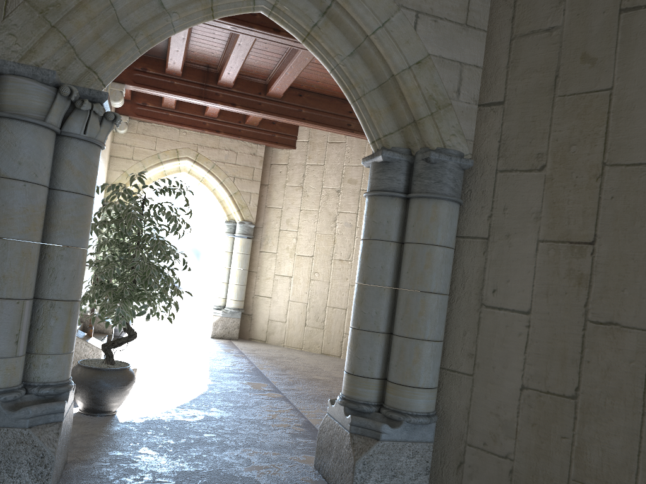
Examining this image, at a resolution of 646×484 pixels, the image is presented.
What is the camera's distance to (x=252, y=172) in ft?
27.3

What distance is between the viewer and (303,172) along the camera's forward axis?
27.1ft

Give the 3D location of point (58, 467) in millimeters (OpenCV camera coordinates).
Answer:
(-1127, 850, 2381)

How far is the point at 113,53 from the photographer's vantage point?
2.43 m

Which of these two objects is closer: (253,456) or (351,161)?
(253,456)

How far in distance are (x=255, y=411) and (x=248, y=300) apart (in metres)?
4.42

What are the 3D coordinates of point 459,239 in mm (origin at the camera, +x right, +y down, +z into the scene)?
(703, -149, 2875)

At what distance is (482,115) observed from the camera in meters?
2.86

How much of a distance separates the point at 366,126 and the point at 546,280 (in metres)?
1.16

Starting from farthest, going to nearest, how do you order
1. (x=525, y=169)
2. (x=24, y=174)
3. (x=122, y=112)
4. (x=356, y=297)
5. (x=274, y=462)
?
1. (x=122, y=112)
2. (x=274, y=462)
3. (x=356, y=297)
4. (x=525, y=169)
5. (x=24, y=174)

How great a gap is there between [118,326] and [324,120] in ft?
14.0

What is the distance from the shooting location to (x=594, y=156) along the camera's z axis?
2.45m

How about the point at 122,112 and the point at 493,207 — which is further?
the point at 122,112

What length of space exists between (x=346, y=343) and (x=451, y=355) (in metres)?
4.96

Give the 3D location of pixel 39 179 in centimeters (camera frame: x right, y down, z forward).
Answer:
(-113, -35, 223)

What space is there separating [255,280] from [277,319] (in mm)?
727

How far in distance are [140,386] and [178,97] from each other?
11.5ft

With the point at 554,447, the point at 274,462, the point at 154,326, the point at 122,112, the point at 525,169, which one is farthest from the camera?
the point at 154,326

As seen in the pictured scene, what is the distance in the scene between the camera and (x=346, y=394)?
287cm

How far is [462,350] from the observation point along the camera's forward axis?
9.18 feet

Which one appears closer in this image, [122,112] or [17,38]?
[17,38]

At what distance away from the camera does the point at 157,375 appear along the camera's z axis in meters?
5.08

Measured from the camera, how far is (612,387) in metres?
2.31
